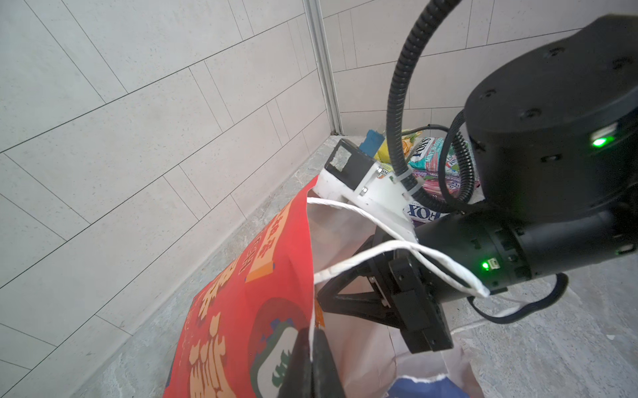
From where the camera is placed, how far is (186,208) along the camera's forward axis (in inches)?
19.60

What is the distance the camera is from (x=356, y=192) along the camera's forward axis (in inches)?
6.17

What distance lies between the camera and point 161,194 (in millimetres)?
454

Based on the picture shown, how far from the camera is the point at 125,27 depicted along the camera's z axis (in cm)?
36.4

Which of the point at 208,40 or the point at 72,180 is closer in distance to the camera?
the point at 72,180

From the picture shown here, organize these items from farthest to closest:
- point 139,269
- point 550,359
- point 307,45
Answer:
point 307,45
point 139,269
point 550,359

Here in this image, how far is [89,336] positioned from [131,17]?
531mm

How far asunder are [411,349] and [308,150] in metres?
0.683

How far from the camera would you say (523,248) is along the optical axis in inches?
4.82

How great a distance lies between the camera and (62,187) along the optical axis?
0.347 meters

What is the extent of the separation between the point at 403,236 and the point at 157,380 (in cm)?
44.1

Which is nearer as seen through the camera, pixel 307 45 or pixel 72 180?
pixel 72 180

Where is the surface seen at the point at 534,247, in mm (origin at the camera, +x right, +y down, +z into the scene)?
(124, 18, 121)

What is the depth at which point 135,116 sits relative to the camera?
1.301ft

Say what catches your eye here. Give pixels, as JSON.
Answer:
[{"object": "white cord handle", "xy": [379, 221]}]

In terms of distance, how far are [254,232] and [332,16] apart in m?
0.608

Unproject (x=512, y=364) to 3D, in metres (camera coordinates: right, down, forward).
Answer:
(0.229, 0.160, 0.248)

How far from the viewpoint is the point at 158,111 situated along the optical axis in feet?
1.383
